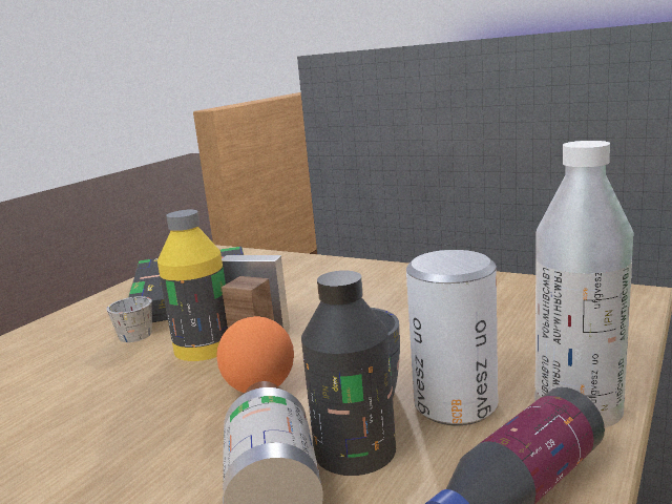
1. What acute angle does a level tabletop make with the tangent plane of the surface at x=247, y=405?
about 20°
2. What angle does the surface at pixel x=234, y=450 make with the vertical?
about 47°
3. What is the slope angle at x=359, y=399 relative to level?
about 90°
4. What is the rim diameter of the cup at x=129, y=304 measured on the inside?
about 42 mm
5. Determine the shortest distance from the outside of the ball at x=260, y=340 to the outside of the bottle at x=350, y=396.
about 66 mm
